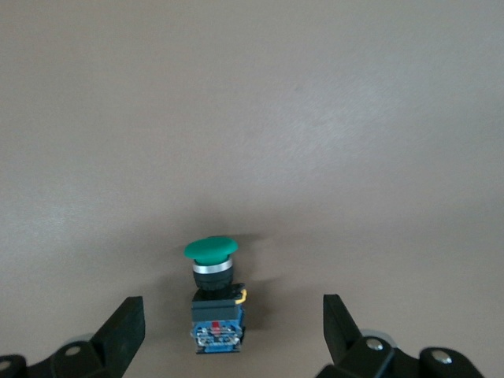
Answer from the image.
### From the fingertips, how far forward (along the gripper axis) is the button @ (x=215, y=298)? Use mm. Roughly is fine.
48

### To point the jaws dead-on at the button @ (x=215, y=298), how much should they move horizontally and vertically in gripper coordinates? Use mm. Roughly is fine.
left 16, down 22

